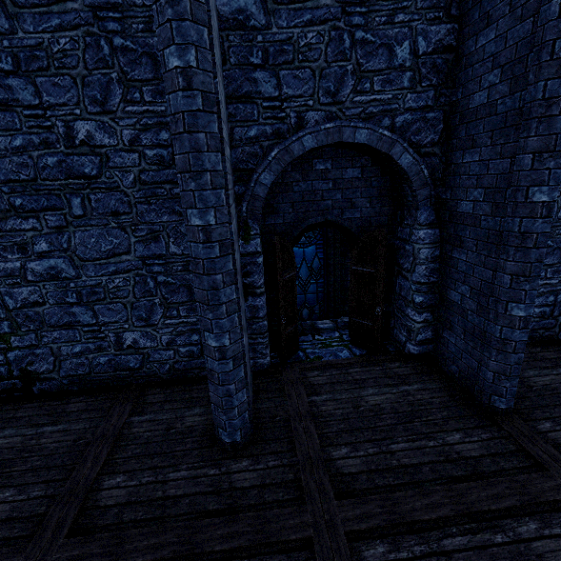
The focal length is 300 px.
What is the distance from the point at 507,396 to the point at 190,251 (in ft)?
16.2

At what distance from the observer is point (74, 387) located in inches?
227

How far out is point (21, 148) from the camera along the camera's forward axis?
14.8ft

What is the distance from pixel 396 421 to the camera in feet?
15.3

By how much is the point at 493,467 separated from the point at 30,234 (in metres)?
7.47

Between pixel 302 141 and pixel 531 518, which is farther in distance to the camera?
pixel 302 141

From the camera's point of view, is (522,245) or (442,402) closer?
(522,245)

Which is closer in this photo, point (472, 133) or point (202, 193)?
point (202, 193)

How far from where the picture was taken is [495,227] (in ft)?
13.9

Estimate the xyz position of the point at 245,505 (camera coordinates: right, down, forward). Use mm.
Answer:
(-414, 2624, 3565)

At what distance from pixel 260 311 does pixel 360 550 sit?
3.39 metres

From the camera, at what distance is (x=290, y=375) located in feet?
19.1

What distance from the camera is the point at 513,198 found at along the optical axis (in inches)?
153

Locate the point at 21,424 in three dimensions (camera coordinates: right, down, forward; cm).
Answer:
(-428, 238, 501)

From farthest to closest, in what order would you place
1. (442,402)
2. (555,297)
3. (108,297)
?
1. (555,297)
2. (108,297)
3. (442,402)

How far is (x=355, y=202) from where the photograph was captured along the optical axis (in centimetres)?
593

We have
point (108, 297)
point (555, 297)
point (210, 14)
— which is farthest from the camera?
point (555, 297)

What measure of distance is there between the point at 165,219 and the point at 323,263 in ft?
15.9

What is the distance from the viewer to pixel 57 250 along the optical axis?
4998 mm

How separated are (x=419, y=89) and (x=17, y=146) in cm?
622

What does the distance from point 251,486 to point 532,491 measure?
3.25 metres

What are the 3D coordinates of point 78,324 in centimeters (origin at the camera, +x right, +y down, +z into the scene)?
(-360, 78, 540)

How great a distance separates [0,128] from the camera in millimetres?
4420
